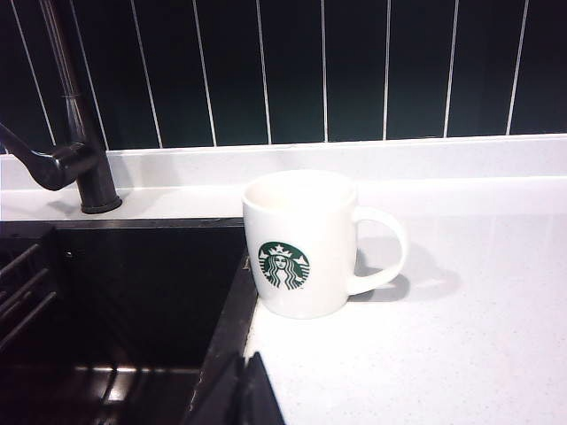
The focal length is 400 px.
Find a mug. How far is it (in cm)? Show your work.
Location: (301, 243)
Opposite edges: (248, 257), (395, 220)
Span in pixels = √((395 − 248)² + (257 − 220)²) = 152 px
Physical span ≈ 11.0 cm
Distance from the camera = focal length × physical span ÷ span in pixels = 400 × 11.0 ÷ 152 = 28.9 cm
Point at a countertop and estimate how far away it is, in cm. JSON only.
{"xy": [461, 336], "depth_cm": 27.7}
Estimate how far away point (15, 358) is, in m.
0.425
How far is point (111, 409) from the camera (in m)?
0.462
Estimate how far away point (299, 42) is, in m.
0.498
